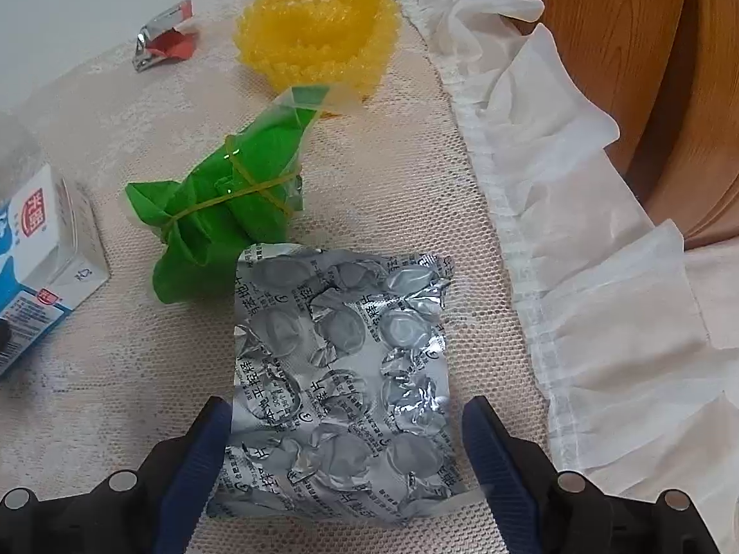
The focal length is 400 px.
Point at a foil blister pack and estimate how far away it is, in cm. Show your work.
Position in the image: (341, 364)
Endpoints: (234, 378), (447, 388)
Size in pixels = √((447 - 234)² + (388 - 378)²) = 213 px
Physical size ≈ 6.7 cm
Distance from the camera = focal length · physical size / size in pixels = 400 · 6.7 / 213 = 12.6 cm
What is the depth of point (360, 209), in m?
0.163
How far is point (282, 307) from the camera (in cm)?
12.0
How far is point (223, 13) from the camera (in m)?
0.241
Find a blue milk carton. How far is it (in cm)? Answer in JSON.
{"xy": [27, 271], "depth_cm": 12.8}
